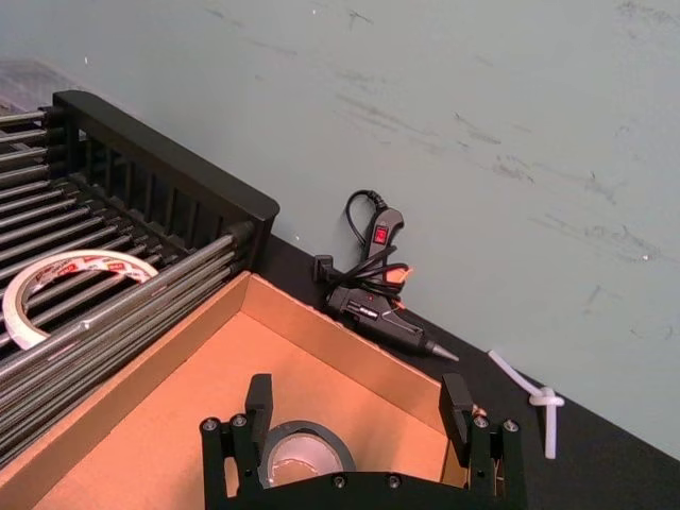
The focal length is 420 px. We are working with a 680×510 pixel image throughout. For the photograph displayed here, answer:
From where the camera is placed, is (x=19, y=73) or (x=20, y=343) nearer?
(x=20, y=343)

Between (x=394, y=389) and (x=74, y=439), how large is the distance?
20.1 cm

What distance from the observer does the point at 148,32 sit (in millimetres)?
403

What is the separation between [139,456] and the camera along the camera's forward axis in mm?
229

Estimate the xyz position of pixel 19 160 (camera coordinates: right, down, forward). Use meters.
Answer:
(-0.261, -0.081, 0.335)

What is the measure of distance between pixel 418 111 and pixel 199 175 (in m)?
0.177

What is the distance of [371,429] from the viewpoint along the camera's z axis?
294 millimetres

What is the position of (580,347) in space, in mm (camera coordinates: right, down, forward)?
(208, 76, 362)

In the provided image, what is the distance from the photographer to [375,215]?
1.195 ft

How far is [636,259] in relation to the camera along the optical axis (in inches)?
12.37

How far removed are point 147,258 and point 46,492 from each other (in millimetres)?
176

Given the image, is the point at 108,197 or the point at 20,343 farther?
the point at 108,197

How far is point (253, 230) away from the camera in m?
0.299

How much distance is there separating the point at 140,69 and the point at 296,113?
0.184 meters

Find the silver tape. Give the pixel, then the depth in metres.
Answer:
(308, 453), 0.251 metres

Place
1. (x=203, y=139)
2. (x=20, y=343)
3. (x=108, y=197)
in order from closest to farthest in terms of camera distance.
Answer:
(x=20, y=343), (x=108, y=197), (x=203, y=139)

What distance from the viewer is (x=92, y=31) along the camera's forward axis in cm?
42.9

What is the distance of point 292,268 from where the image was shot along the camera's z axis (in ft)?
1.350

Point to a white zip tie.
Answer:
(526, 383)
